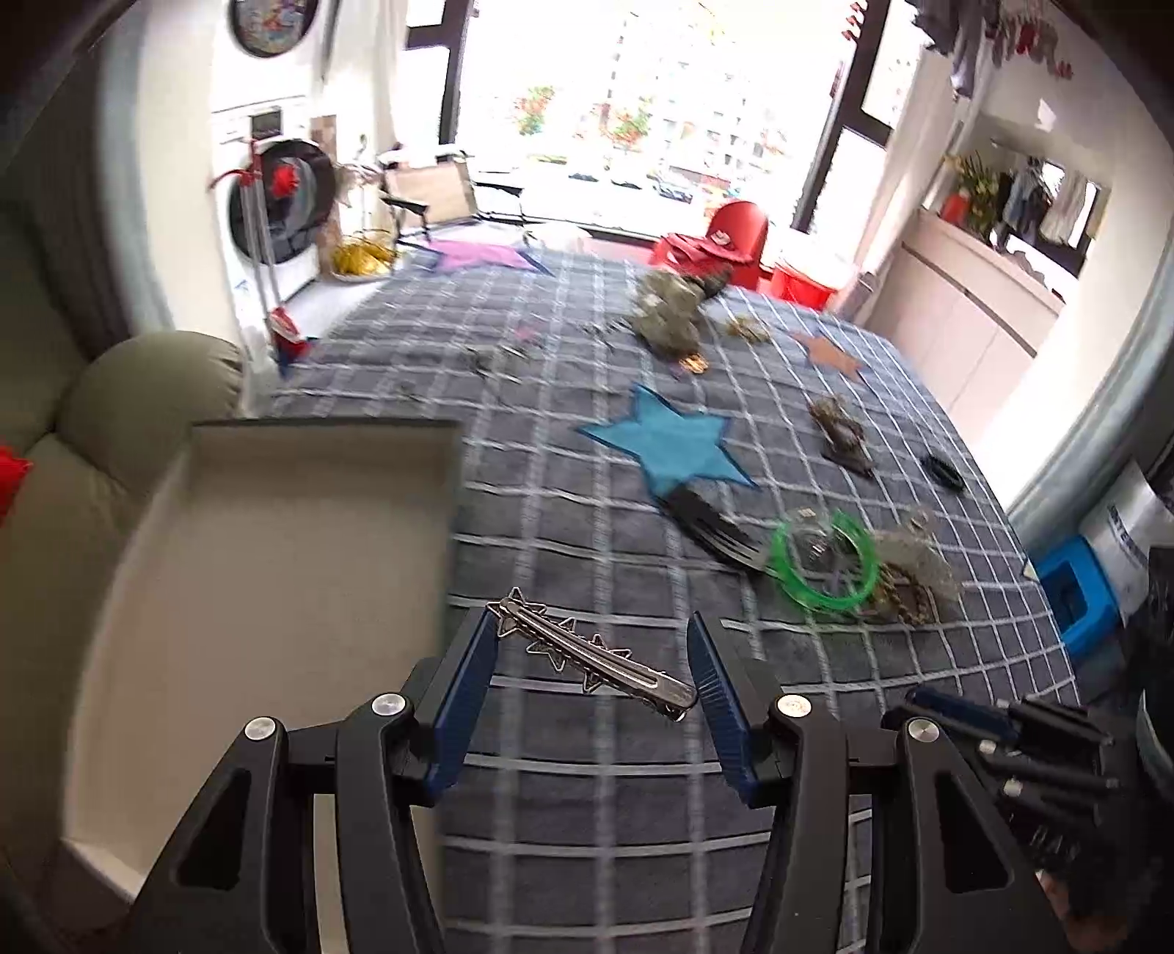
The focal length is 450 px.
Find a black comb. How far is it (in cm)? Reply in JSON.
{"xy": [708, 525], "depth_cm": 27.5}
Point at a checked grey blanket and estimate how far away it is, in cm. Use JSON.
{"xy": [587, 778], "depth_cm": 17.2}
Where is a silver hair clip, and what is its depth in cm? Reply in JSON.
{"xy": [591, 654], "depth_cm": 11.7}
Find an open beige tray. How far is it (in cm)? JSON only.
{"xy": [279, 557], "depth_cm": 20.6}
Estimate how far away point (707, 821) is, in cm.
16.4
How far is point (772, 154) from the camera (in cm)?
153.5
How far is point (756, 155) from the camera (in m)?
1.554
